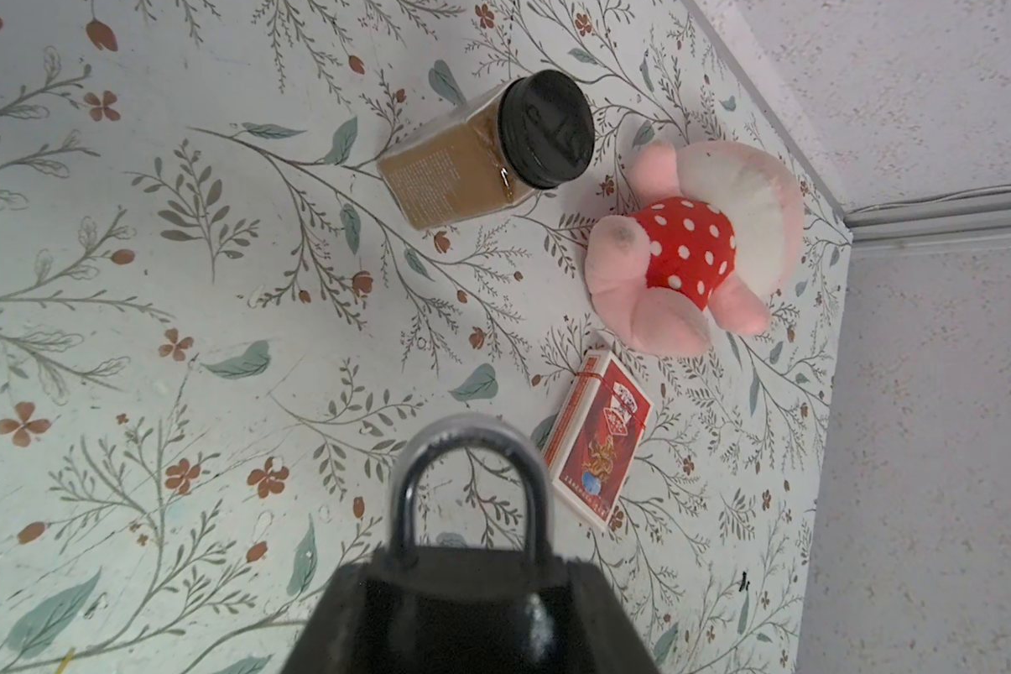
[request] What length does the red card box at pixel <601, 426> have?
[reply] 0.089 m
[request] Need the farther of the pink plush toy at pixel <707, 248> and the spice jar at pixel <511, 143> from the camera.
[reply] the pink plush toy
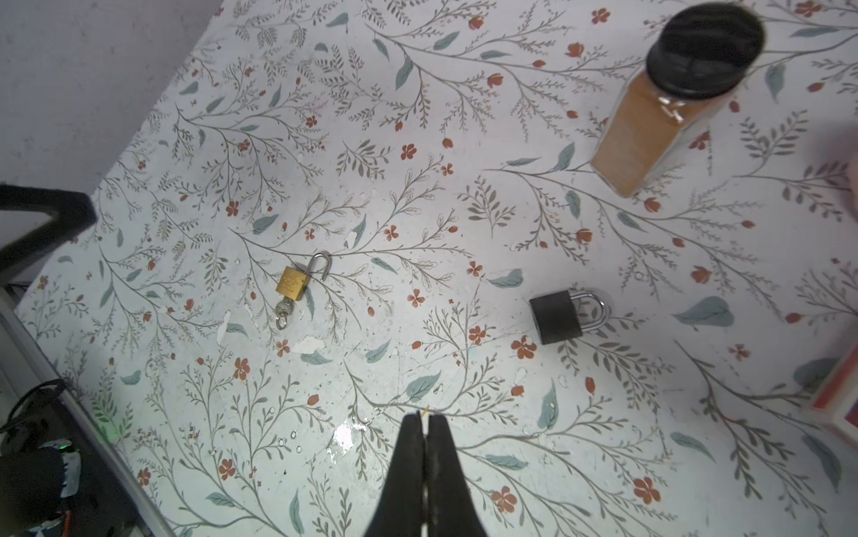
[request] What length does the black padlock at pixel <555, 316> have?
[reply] 0.052 m
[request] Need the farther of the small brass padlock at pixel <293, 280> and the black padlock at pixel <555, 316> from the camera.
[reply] the small brass padlock
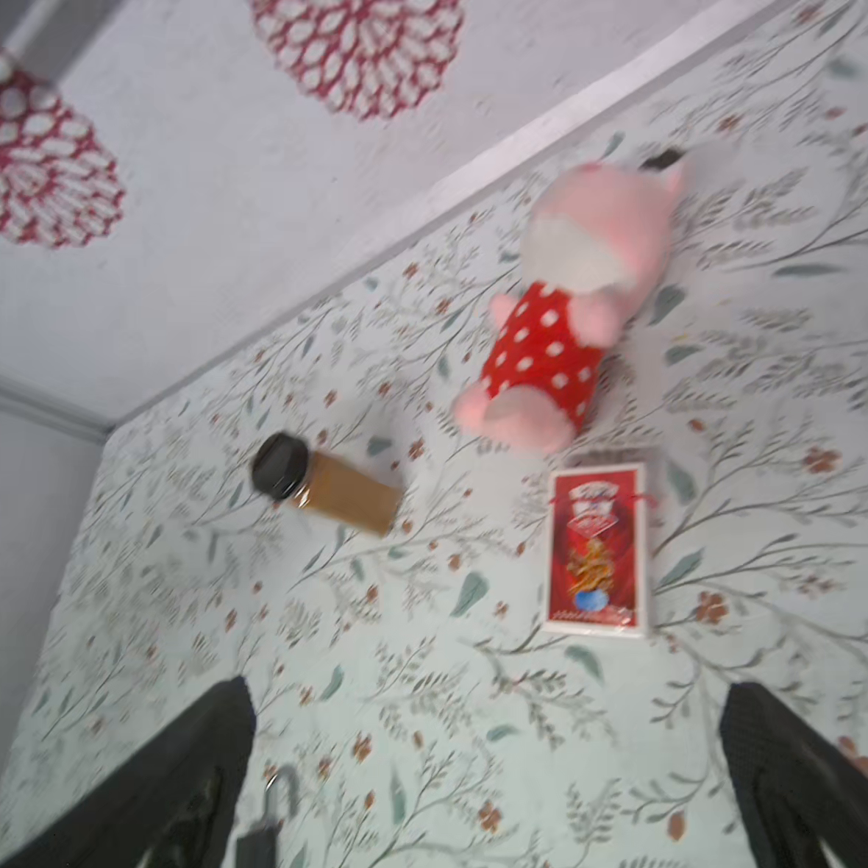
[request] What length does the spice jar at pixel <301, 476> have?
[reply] 0.109 m
